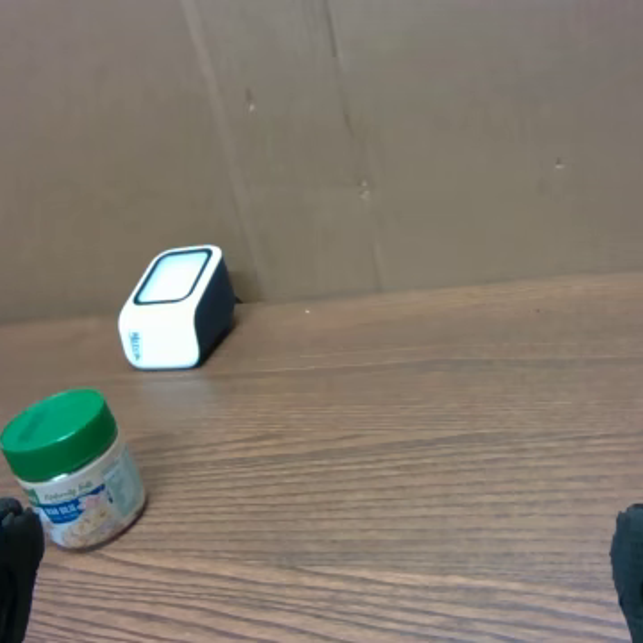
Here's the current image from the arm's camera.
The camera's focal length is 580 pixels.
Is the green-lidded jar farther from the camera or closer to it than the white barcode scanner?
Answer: Closer
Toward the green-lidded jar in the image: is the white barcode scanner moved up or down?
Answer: Down
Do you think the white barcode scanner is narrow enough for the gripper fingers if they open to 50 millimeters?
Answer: No
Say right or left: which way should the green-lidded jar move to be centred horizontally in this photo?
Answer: Right
